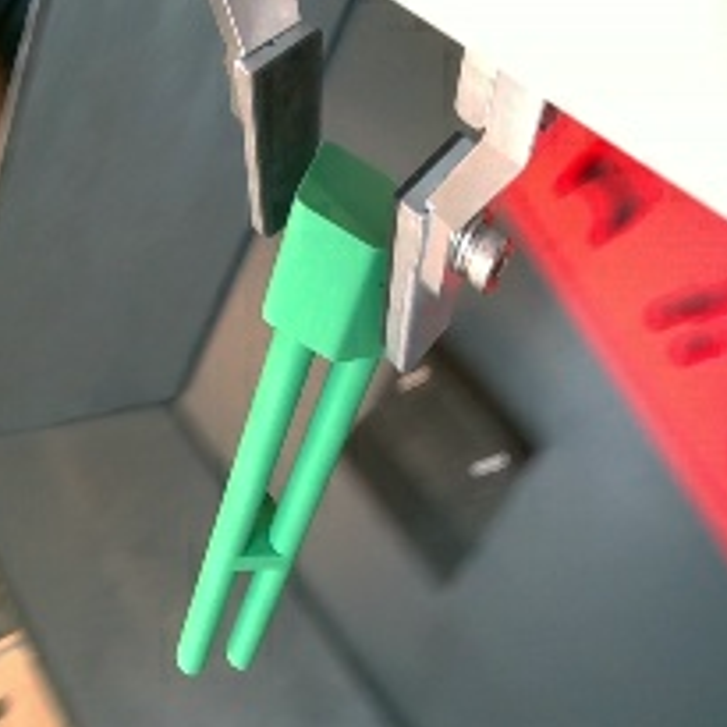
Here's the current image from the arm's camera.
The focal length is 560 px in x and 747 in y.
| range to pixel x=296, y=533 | 18.0 cm |
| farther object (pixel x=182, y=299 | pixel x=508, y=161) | pixel x=182, y=299 |
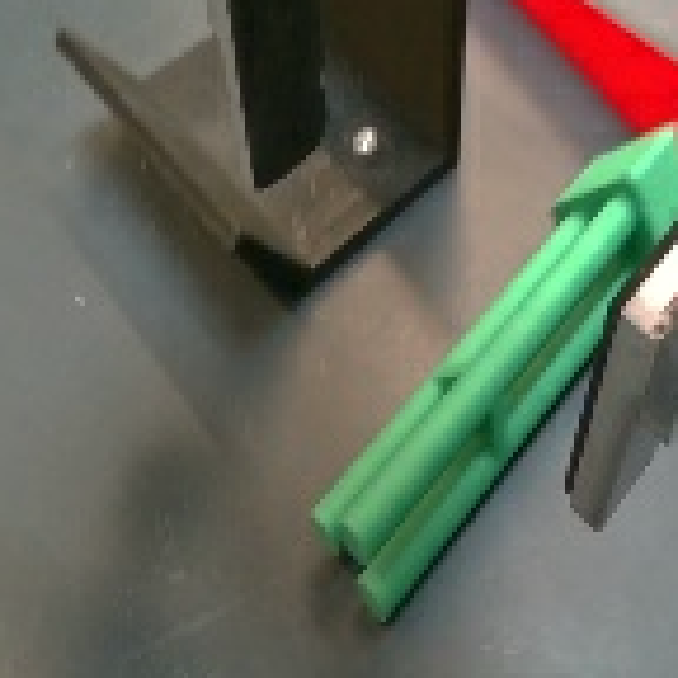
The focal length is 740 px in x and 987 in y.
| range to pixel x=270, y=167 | 17.8 cm |
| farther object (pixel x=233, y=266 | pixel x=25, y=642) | pixel x=233, y=266 |
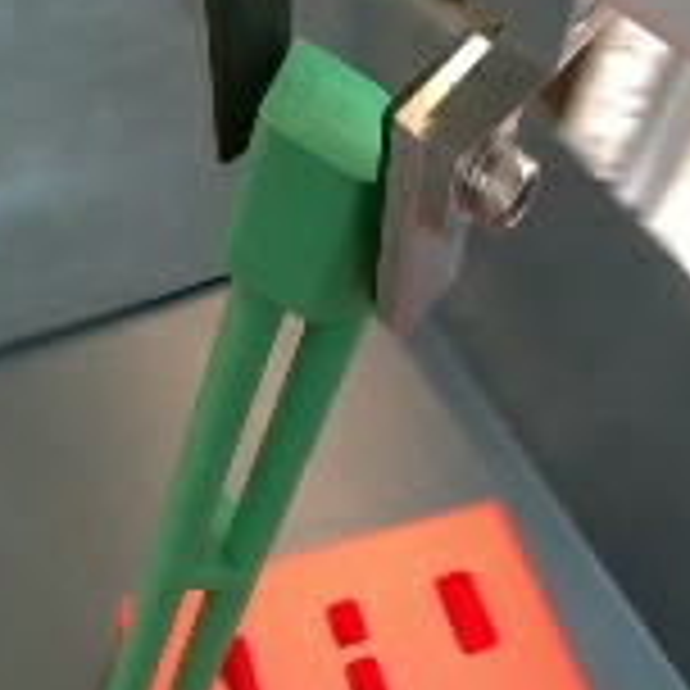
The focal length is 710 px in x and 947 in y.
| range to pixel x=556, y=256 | 52.0 cm |
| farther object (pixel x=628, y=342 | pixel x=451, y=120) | pixel x=628, y=342 |
